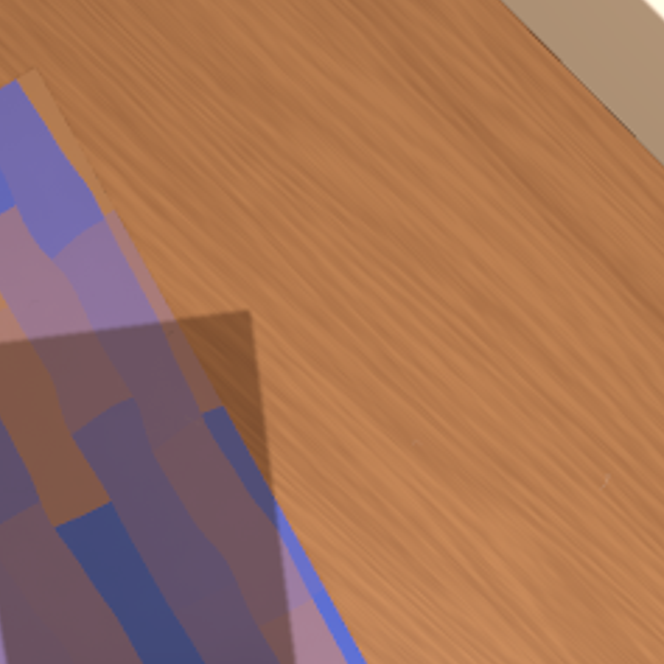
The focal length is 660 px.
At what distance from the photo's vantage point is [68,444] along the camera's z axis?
29.4cm

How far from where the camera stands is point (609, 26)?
439 millimetres

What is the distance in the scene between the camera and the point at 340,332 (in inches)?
12.40

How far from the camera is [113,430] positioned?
0.297 metres

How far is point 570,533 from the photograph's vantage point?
0.307 m

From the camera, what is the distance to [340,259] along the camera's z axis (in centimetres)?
32.1
